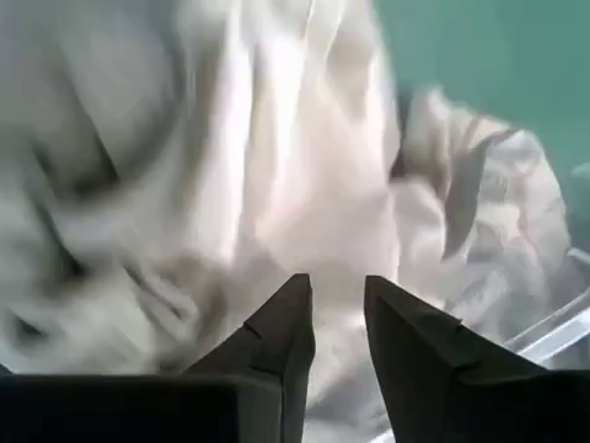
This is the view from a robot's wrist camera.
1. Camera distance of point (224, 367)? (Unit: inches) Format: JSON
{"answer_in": 2.4}
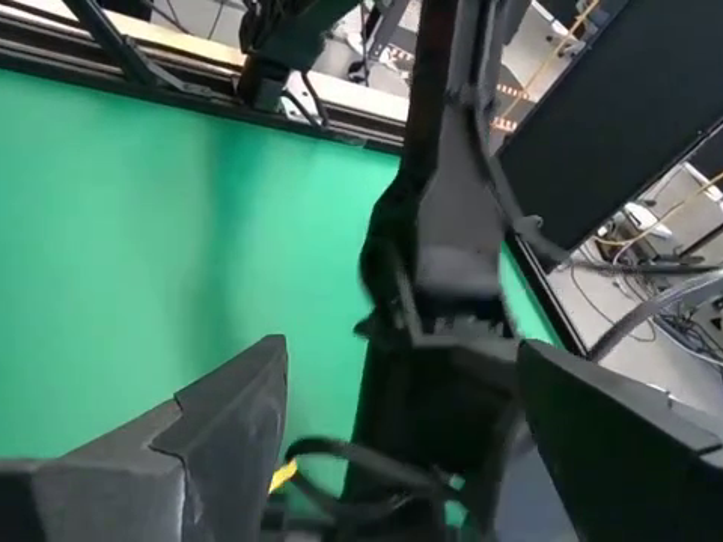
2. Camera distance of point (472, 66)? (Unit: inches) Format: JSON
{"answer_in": 10.9}
